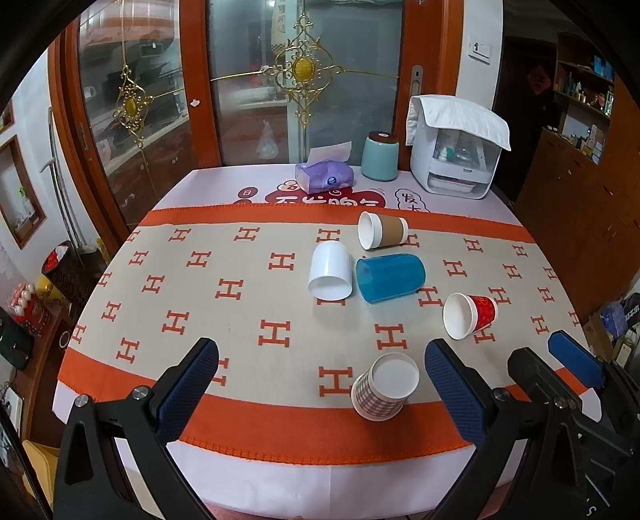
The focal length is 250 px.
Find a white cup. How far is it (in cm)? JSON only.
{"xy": [330, 273], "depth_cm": 35.4}
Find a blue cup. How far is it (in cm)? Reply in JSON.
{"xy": [387, 277], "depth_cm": 35.7}
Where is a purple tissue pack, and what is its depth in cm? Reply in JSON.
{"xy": [325, 176], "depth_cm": 59.6}
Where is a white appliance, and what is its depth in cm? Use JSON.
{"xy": [459, 139], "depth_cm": 53.2}
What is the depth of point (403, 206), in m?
0.587
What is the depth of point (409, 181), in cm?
69.4
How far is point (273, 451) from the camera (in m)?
0.233
